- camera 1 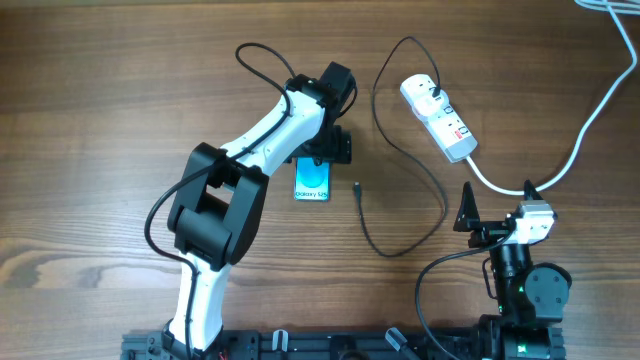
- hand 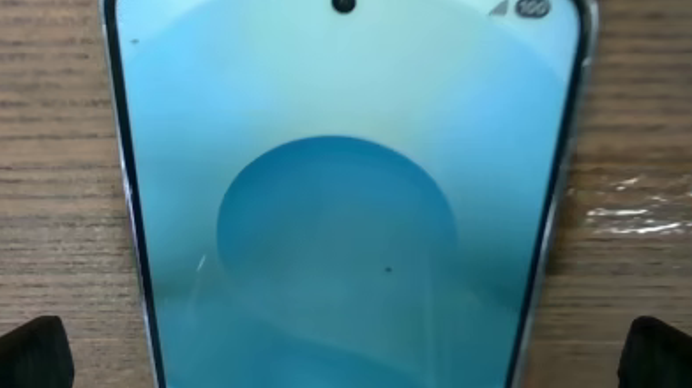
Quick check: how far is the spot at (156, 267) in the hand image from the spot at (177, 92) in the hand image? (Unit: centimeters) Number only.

3.5

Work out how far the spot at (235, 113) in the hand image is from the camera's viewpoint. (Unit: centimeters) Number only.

8.8

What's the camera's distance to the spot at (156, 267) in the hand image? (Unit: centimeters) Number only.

10.5

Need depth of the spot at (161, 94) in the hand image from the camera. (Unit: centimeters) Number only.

8.7

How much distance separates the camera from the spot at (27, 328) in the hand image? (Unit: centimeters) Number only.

8.7

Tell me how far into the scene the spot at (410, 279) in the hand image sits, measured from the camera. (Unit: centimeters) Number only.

10.3

